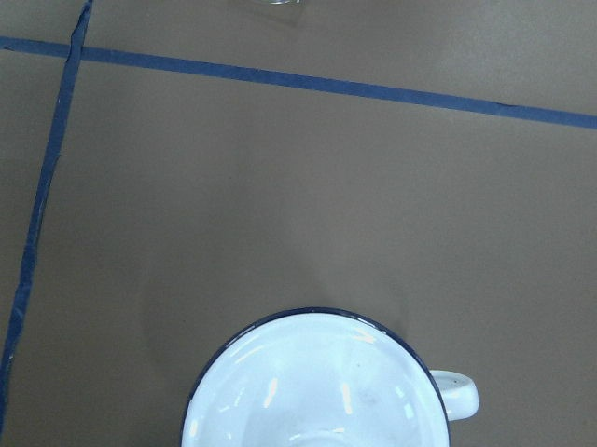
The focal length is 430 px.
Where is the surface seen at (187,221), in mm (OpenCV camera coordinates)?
(-74, -3, 290)

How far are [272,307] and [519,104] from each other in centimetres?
22.2

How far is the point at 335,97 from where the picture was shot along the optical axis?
0.302 meters

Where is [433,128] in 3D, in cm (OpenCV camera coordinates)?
(9.3, -6.8, 30.0)

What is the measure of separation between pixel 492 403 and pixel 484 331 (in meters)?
0.047

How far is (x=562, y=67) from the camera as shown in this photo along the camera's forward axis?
12.12 inches

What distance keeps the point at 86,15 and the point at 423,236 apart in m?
0.281

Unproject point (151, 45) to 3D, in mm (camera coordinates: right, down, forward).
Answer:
(-103, -127, 304)

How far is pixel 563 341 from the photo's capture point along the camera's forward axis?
0.286 meters

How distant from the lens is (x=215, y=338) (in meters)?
0.281

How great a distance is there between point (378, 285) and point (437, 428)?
0.346 feet

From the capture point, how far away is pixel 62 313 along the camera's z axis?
281 millimetres

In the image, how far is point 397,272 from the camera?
289 mm

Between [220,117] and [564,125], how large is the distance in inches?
9.48

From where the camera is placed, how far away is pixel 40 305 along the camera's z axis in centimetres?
28.1

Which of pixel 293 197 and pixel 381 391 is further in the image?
pixel 293 197

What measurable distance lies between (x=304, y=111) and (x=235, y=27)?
0.258 feet

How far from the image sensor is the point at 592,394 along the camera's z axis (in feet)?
0.926

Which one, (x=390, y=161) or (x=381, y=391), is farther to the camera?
(x=390, y=161)

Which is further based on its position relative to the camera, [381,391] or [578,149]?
[578,149]

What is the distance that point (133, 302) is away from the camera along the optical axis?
0.929ft
